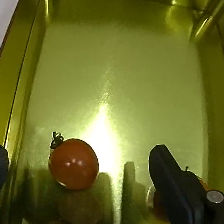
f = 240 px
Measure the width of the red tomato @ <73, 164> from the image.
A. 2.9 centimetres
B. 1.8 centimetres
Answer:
A
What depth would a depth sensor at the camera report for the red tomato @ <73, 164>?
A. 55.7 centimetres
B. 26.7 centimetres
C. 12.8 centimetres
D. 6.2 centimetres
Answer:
C
